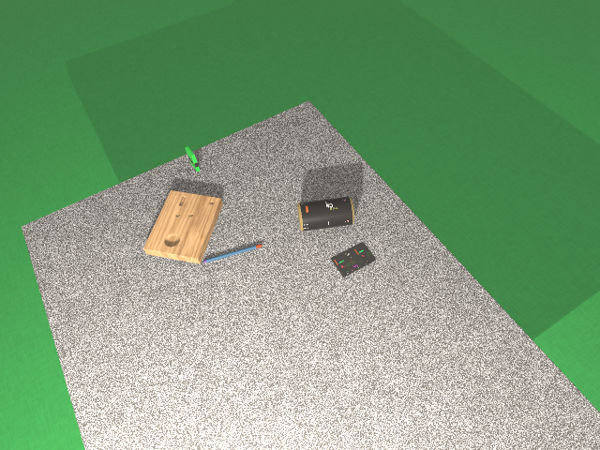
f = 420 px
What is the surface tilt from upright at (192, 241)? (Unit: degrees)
90 degrees

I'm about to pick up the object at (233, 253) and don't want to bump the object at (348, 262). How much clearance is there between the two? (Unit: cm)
15.7 centimeters

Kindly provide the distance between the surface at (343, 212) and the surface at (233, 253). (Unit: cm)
26.0 centimeters

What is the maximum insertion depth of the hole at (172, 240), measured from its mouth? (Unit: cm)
0.9 centimeters

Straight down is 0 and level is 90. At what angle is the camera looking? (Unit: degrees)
33 degrees

